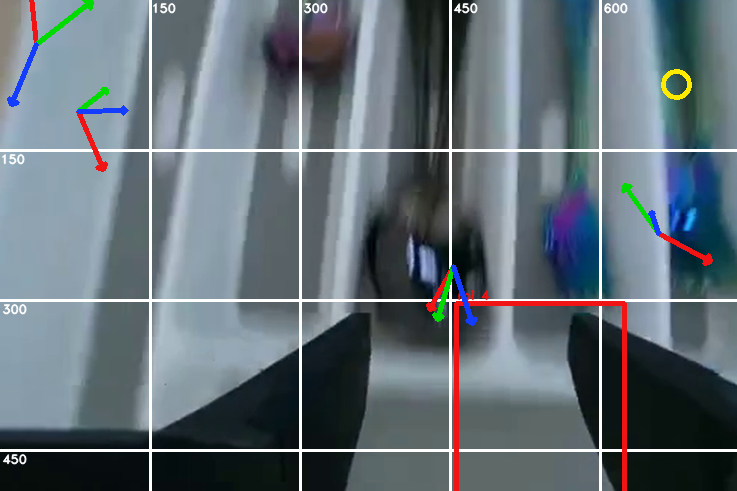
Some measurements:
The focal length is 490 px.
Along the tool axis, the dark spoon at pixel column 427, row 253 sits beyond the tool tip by 0.08m.
